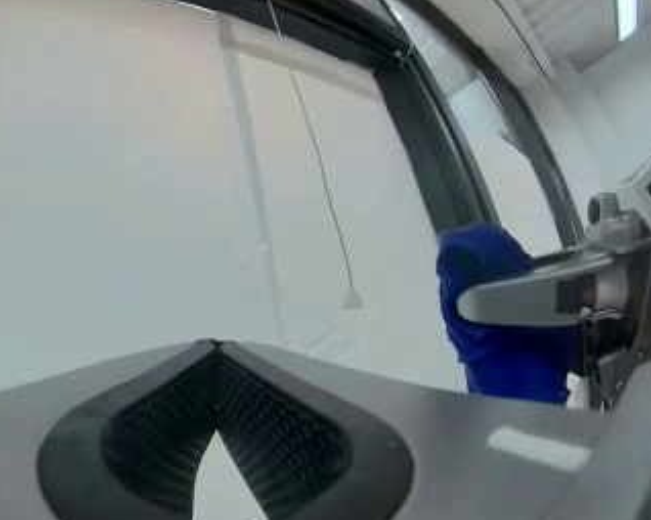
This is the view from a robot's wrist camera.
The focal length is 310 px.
[INFO] point (x=248, y=170) distance from lens: 35.0 centimeters
[INFO] point (x=60, y=330) camera distance: 18.3 centimeters
[INFO] distance from camera to point (x=273, y=213): 36.0 centimeters
[INFO] range offset point (x=97, y=193) behind point (x=68, y=344): 3.5 centimeters
[INFO] 3D distance between point (x=365, y=432) and point (x=97, y=193): 27.5 centimeters
[INFO] point (x=365, y=432) observed depth: 7.0 centimeters
[INFO] depth at point (x=84, y=240): 20.7 centimeters
